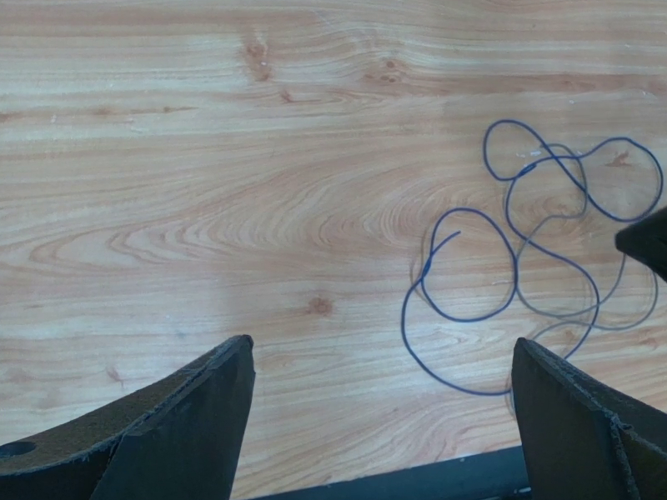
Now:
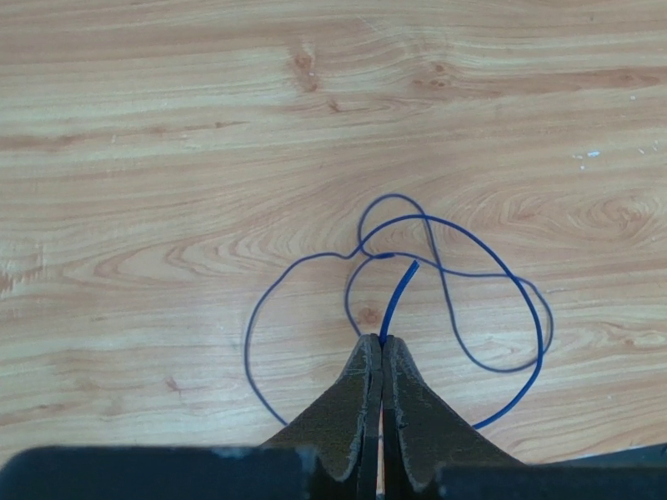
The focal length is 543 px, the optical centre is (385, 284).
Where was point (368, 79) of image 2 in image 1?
[321, 71]
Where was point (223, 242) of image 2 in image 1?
[170, 229]
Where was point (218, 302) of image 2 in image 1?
[163, 290]
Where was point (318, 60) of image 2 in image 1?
[270, 50]
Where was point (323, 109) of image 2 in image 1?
[275, 99]
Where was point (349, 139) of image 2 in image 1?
[301, 129]
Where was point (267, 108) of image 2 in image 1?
[217, 95]
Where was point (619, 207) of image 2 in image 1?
[558, 205]
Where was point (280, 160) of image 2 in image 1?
[231, 147]
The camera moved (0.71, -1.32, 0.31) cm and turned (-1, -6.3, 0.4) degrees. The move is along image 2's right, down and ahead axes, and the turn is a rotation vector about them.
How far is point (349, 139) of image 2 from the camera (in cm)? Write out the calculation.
Match in image 1: (301, 129)
Lens distortion: small
Without the rotation = (301, 129) rotated by (1, 6.3, -0.4) degrees = (360, 121)
Parallax in y = 121 - 139 = -18 px
Pixels from centre = 121 - 284 = -163 px
Depth = (focal length · move down - pixels from centre · move ahead) / parallax = (543 · (-1.32) - (-163) · 0.31) / (-18) = (-716.76 - (-50.53)) / (-18) = -666.23 / (-18) = 37.0 cm
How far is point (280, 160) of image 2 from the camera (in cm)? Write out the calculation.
Match in image 1: (231, 147)
Lens distortion: small
Without the rotation = (231, 147) rotated by (1, 6.3, -0.4) degrees = (292, 141)
Parallax in y = 141 - 160 = -19 px
Pixels from centre = 141 - 284 = -143 px
Depth = (focal length · move down - pixels from centre · move ahead) / parallax = (543 · (-1.32) - (-143) · 0.31) / (-19) = (-716.76 - (-44.33)) / (-19) = -672.43 / (-19) = 35.4 cm
